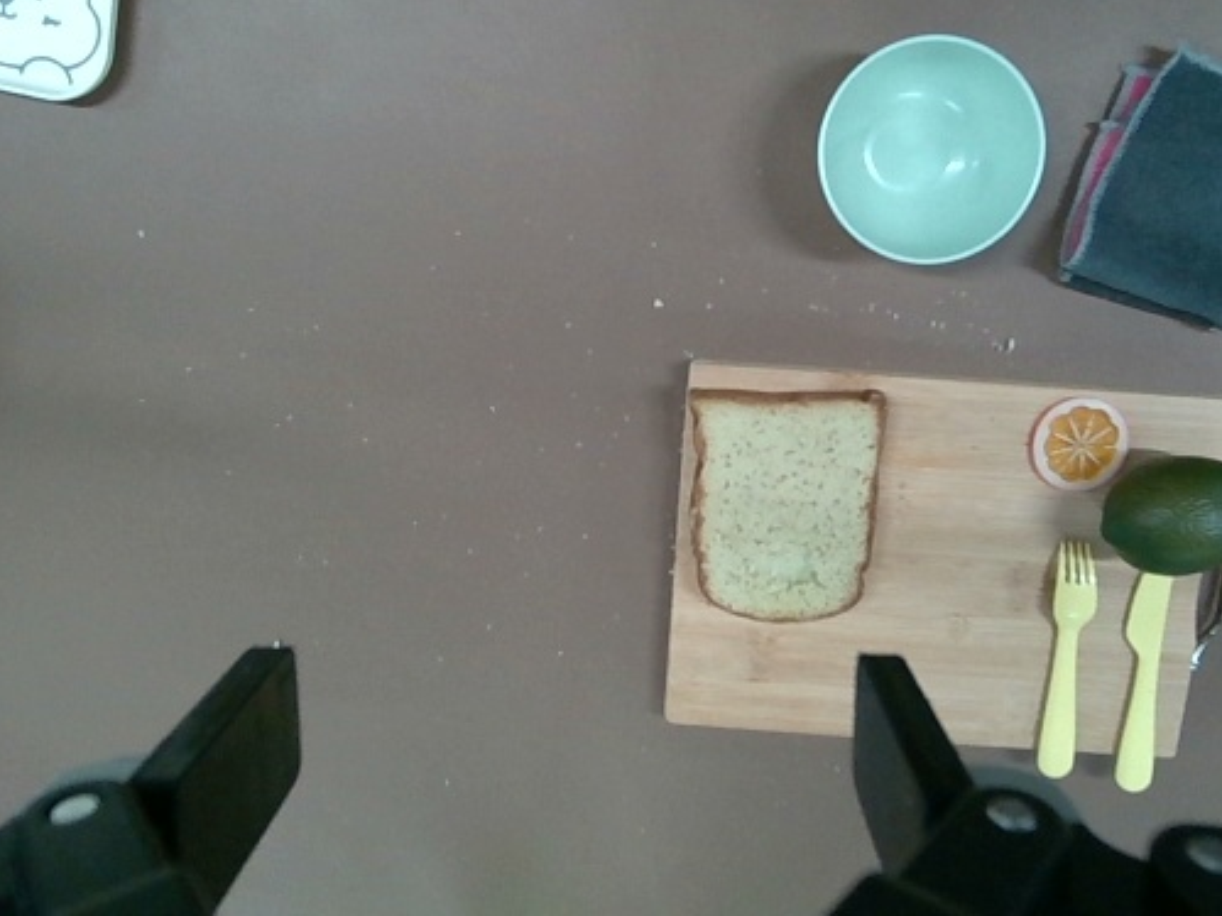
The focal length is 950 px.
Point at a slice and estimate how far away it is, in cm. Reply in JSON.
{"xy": [784, 461], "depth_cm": 55.6}
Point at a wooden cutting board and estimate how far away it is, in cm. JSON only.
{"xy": [970, 525], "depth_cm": 57.8}
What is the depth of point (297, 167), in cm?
57.0
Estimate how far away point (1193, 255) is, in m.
0.538
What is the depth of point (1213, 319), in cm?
54.5
